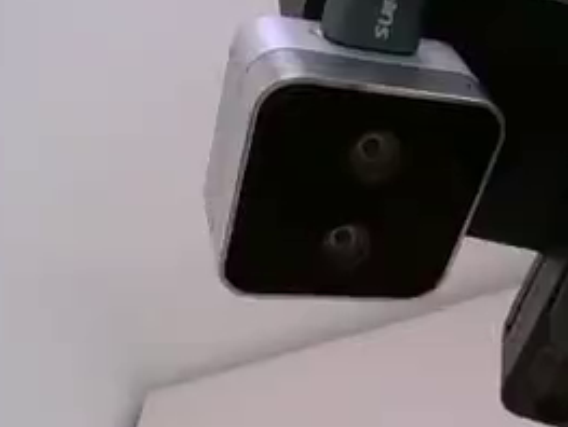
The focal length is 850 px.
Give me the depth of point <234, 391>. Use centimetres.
94.9 centimetres
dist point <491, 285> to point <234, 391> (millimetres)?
318 millimetres
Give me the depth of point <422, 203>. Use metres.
0.141 metres
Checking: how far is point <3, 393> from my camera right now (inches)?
28.6 inches
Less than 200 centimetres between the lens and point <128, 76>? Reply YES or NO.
YES
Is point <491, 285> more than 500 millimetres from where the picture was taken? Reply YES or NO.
YES
